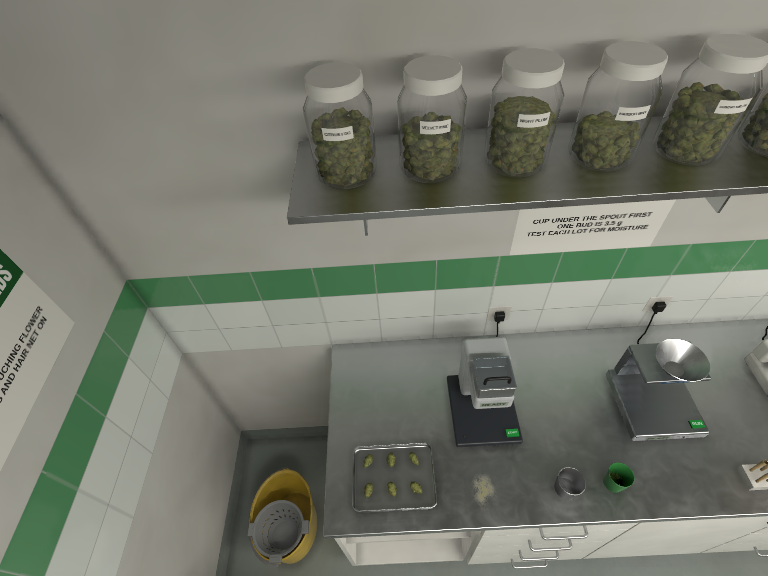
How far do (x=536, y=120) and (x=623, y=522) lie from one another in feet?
3.937

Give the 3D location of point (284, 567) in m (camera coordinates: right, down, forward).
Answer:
(-0.461, 1.294, 2.072)

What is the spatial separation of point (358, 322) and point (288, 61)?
0.950m

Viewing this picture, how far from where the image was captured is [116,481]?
1329mm

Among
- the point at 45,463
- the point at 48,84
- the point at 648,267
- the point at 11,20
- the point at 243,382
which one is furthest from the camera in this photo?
the point at 243,382

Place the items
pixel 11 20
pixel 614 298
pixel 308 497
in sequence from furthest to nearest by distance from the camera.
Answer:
pixel 308 497
pixel 614 298
pixel 11 20

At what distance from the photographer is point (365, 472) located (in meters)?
1.447

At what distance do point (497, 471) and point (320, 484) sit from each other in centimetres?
118.8

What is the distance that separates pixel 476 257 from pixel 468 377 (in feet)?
1.264

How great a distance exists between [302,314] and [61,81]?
3.078 feet

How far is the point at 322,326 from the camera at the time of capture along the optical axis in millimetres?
1678

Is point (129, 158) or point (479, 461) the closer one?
point (129, 158)

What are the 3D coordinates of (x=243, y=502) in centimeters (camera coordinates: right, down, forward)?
(-71.1, 108.6, 226.5)

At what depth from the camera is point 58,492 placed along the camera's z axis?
1.105 m

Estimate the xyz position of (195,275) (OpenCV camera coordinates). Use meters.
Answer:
(-0.606, -0.040, 1.438)

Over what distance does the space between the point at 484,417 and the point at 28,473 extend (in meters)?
1.253

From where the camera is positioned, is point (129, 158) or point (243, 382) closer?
point (129, 158)

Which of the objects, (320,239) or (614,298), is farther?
(614,298)

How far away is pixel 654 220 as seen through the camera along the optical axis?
1322mm

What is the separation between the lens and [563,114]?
1.054 m

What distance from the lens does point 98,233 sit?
128.8cm

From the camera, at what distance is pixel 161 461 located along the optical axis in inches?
62.34

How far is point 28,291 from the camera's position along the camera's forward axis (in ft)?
3.449
